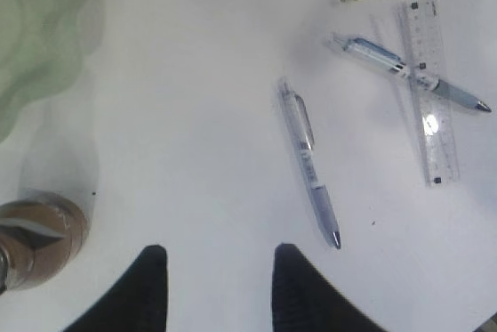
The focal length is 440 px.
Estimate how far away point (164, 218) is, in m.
0.359
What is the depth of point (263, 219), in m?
0.366
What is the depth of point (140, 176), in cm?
35.7
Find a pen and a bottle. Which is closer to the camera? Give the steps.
Pen: pixel (292, 103), depth ~ 36.1 cm
Bottle: pixel (20, 246), depth ~ 23.3 cm
Depths: 23.3 < 36.1
Closer: bottle
